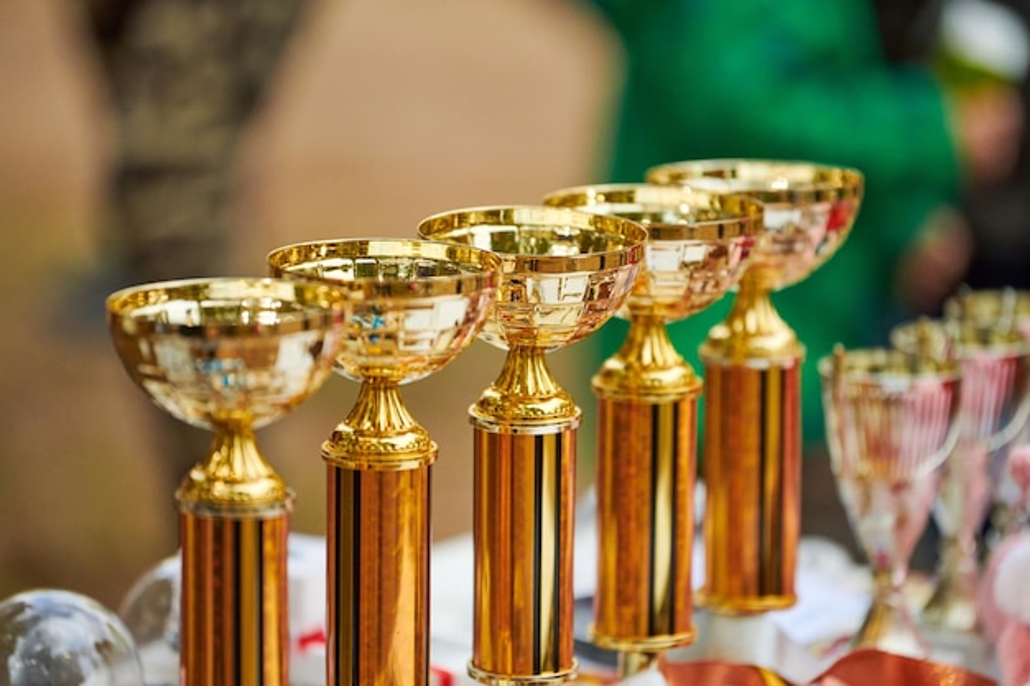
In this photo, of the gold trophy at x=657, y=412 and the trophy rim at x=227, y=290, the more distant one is the gold trophy.
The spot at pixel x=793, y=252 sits 141 centimeters from the camera.
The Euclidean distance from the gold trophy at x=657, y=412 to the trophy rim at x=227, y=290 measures 28 centimeters.
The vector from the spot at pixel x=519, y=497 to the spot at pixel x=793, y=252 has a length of 26 centimeters.
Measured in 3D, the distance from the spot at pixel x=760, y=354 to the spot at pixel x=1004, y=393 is 23 centimeters.
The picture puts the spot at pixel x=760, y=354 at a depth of 144 centimeters.
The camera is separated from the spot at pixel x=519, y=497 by 123 centimeters.
